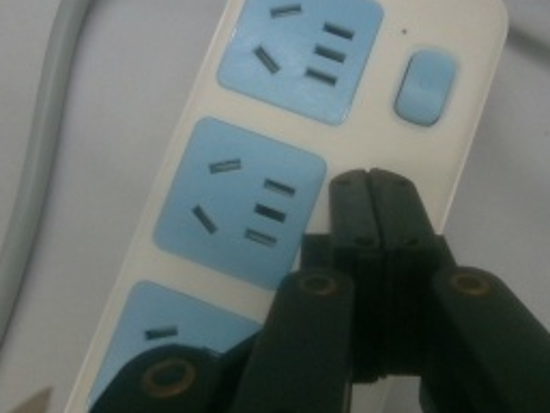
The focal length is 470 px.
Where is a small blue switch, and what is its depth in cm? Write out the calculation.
Position in the image: (428, 76)
Opposite edges: (414, 121), (438, 52)
Size in pixels = √((438 − 414)² + (121 − 52)²) = 73 px
True size ≈ 1.9 cm
Depth = focal length × true size / size in pixels = 470 × 1.9 / 73 = 12.2 cm
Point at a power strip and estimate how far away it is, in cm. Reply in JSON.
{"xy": [344, 78], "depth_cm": 11.7}
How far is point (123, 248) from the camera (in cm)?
14.3
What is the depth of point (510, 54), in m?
0.148
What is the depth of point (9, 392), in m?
0.138
